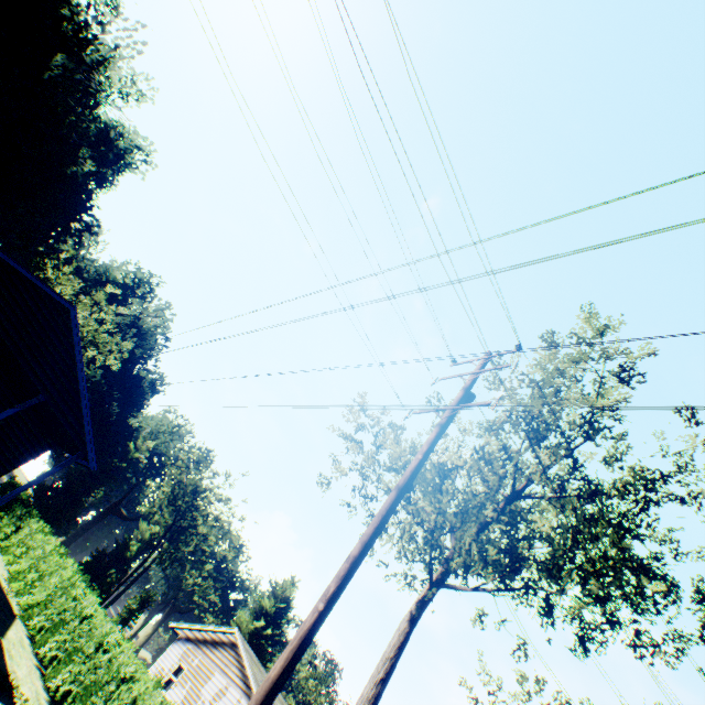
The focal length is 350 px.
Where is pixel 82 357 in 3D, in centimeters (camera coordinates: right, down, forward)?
(-1003, 18, 1307)

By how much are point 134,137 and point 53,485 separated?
6401 cm

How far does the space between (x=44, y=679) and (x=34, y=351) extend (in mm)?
11917

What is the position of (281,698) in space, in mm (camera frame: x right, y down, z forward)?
(-5099, 24862, 25297)

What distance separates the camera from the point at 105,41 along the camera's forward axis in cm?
4047

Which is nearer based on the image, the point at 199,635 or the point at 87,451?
the point at 87,451

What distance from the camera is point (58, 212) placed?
44.1 metres

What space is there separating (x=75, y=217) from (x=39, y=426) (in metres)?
41.5

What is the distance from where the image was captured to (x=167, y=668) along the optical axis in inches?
949

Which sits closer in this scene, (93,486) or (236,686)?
(236,686)

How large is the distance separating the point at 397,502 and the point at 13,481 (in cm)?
4965

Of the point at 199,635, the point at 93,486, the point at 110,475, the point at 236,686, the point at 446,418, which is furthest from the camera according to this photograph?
the point at 110,475

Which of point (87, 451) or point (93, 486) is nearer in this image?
point (87, 451)

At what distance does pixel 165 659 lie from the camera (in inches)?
976

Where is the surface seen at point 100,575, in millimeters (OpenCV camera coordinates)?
(-45432, 40263, 63625)

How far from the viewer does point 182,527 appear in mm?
53406

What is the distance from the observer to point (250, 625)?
58.9m

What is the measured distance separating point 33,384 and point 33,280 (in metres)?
3.72

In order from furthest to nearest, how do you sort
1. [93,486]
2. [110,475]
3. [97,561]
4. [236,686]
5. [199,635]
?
[110,475] > [93,486] > [97,561] > [199,635] > [236,686]

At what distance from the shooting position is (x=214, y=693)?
21.4 meters

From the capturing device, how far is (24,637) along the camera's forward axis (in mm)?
14328

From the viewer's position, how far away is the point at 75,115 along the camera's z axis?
35.8m

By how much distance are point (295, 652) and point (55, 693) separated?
47.8ft
